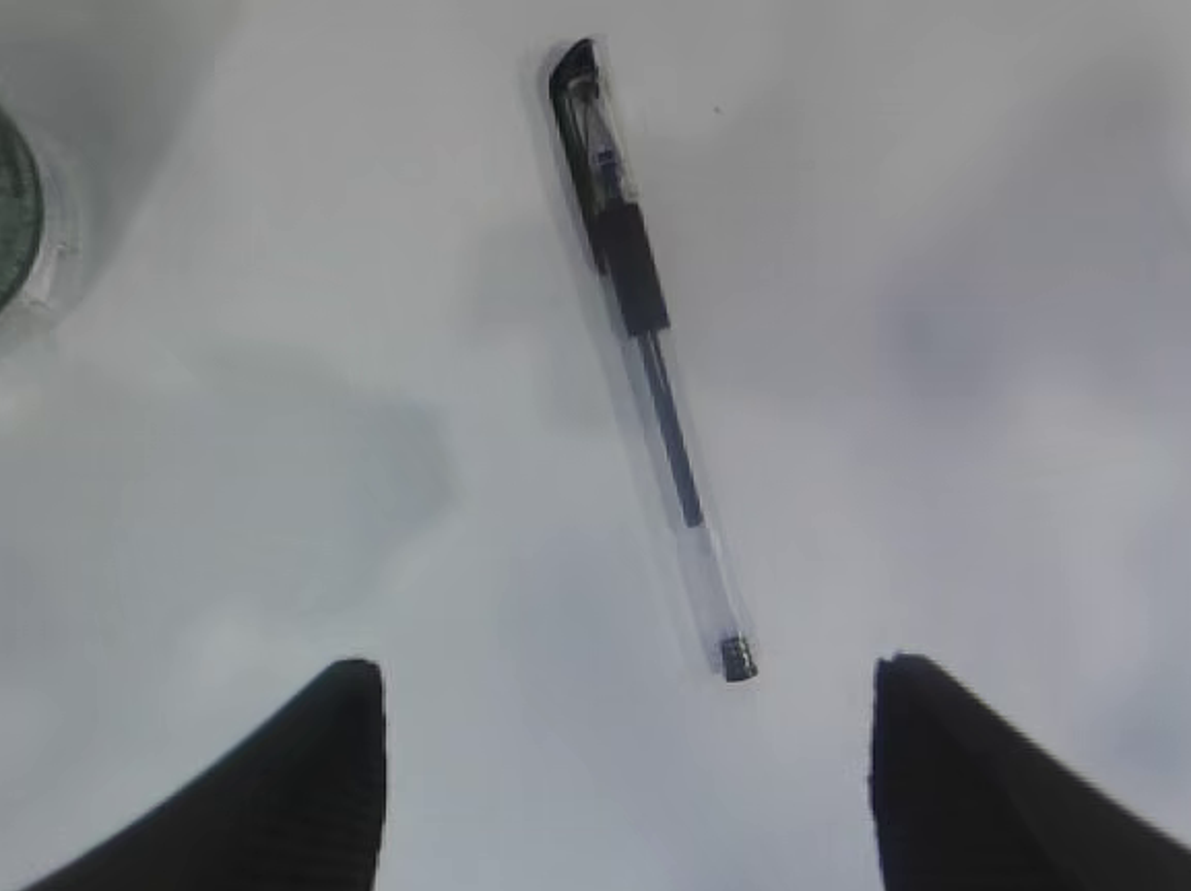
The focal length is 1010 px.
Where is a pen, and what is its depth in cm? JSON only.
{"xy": [581, 102], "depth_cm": 23.3}
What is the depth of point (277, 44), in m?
0.23
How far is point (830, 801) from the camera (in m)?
0.24
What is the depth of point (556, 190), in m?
0.24
